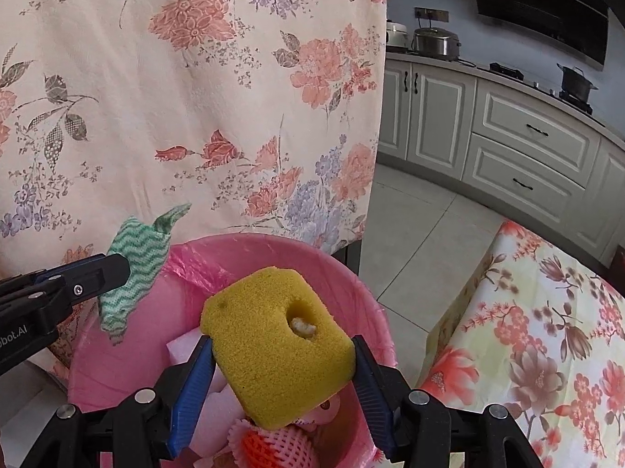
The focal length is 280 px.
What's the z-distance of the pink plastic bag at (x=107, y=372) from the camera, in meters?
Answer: 0.201
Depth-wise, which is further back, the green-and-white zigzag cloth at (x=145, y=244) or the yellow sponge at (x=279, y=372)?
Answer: green-and-white zigzag cloth
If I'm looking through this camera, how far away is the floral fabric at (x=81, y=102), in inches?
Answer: 6.6
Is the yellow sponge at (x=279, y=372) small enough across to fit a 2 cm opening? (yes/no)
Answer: No.
